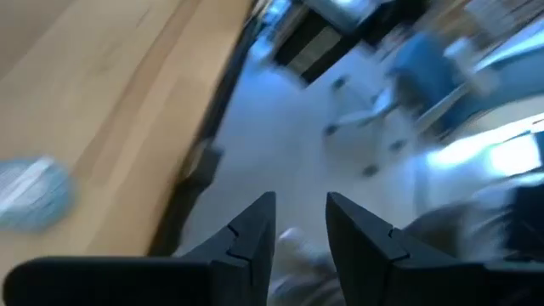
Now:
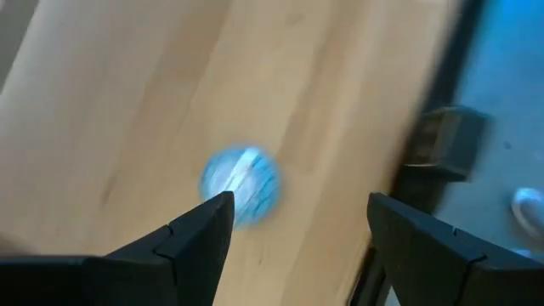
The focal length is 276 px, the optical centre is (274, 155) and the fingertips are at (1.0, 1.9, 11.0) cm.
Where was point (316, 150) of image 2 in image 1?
[110, 168]
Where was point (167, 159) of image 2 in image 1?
out of view
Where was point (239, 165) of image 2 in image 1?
[30, 170]
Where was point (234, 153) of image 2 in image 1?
[24, 162]
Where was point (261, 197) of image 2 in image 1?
[51, 198]
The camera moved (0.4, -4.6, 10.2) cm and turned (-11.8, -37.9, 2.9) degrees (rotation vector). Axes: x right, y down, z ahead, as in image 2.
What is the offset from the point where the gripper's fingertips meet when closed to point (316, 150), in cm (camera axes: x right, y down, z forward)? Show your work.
In image 1: (110, 168)
Lens distortion: small
With the camera's turn undone = (110, 168) rotated by (11.8, 37.9, -2.9) degrees = (308, 114)
Shift in y = 114 - 150 = -36 px
Pixels from centre = 114 - 155 = -41 px
Depth = (focal length · move down - pixels from centre · move ahead) / shift = (276 · (-4.6) - (-41) · 10.2) / (-36) = (-1269.6 - (-418.2)) / (-36) = -851.4 / (-36) = 23.6 cm
Right of the camera = (x - centre x) · depth / focal length = (316 - 274) · 23.6 / 276 = 3.6 cm
Down from the camera = (y - centre y) · depth / focal length = (150 - 155) · 23.6 / 276 = -0.4 cm
Offset = (right, down, depth) - fingertips = (3.6, -0.4, 23.6) - (1.0, 1.9, 11.0) = (2.6, -2.3, 12.6) cm
If I closed now, would that point be between the fingertips? no
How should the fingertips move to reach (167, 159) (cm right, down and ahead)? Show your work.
In image 1: out of view, so can't triangulate
Depth by eye ≈ 25.1 cm
Right of the camera = (x - centre x) · depth / focal length = (167 - 274) · 25.1 / 276 = -9.7 cm
Down from the camera = (y - centre y) · depth / focal length = (159 - 155) · 25.1 / 276 = 0.4 cm
Offset = (right, down, depth) - fingertips = (-9.7, 0.4, 25.1) - (1.0, 1.9, 11.0) = (-10.7, -1.5, 14.1) cm
If I closed now, would that point be between the fingertips? no
